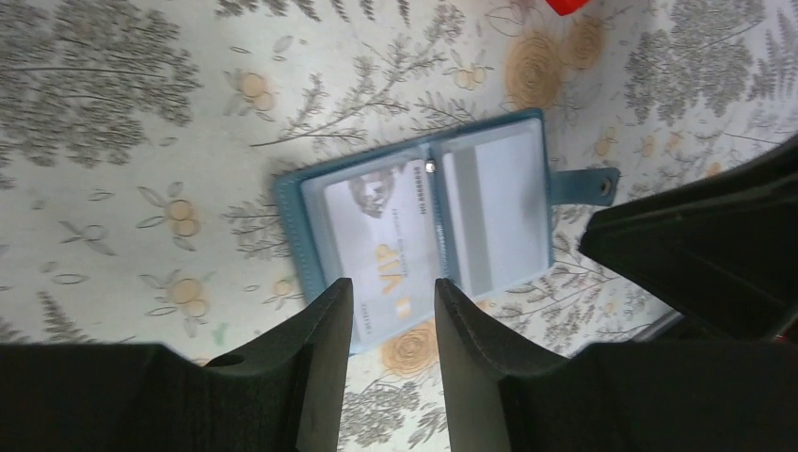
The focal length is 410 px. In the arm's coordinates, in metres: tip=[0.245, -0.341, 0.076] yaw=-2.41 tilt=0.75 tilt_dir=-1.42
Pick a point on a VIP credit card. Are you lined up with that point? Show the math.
VIP credit card: at (382, 254)
Going straight down, the gripper lands at: (349, 245)
Gap right in the picture ≈ 0.017 m
Gap up in the picture ≈ -0.007 m
Picture right, in the arm's axes = (cos(yaw), sin(yaw)) = (cos(-2.41), sin(-2.41)) = (-0.744, -0.668)
Picture up, in the arm's axes = (-sin(yaw), cos(yaw)) = (0.668, -0.744)
Move = gap right × picture right + gap up × picture up = 0.017 × (-0.744, -0.668) + (-0.007) × (0.668, -0.744) = (-0.017, -0.006) m
New position = tip + move = (0.245, -0.341) + (-0.017, -0.006) = (0.228, -0.347) m
Distance to move = √((-0.017)² + (-0.006)²) = 0.018 m
Lined up (within 0.02 m)? 0.018 < 0.02, so yes
